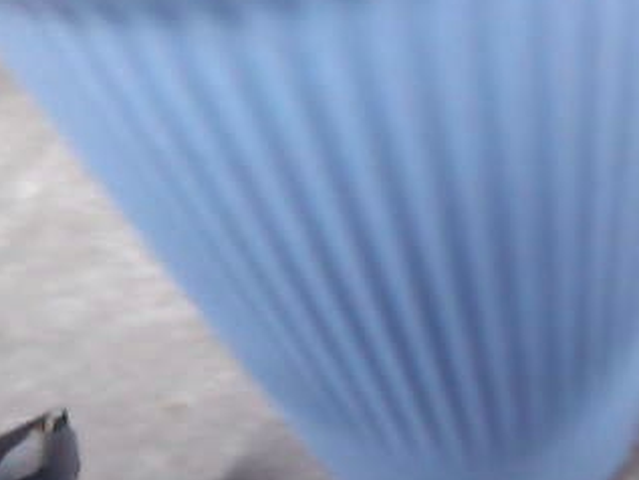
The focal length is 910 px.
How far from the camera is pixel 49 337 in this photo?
0.628 ft

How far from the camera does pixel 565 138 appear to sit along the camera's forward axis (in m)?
0.07

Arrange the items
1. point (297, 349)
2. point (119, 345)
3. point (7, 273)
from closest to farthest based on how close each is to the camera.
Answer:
point (297, 349) < point (119, 345) < point (7, 273)

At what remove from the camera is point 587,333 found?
0.09 m

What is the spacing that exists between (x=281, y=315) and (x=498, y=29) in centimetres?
3.8

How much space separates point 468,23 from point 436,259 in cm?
2.4

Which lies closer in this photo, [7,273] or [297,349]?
[297,349]

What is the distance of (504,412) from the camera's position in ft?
0.33

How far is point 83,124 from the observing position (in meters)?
0.08

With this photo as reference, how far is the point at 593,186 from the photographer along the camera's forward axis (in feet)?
0.25

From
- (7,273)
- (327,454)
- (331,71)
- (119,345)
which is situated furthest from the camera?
(7,273)

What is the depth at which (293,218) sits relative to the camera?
7.5cm

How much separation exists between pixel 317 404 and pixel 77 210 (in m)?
0.13

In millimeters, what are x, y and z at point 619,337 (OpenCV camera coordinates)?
(34, 11, 101)

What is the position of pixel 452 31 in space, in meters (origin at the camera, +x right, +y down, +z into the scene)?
(0.009, -0.014, 0.060)

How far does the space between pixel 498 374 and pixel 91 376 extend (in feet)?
0.35

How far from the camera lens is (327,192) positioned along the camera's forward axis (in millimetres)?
72

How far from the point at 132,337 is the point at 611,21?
5.50 inches

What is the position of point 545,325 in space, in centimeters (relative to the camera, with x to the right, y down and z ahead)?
(2.3, 0.9, 8.9)

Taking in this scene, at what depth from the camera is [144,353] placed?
0.18m

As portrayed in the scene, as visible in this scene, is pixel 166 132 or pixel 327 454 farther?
pixel 327 454

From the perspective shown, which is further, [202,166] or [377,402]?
[377,402]

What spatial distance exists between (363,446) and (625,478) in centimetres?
5.0
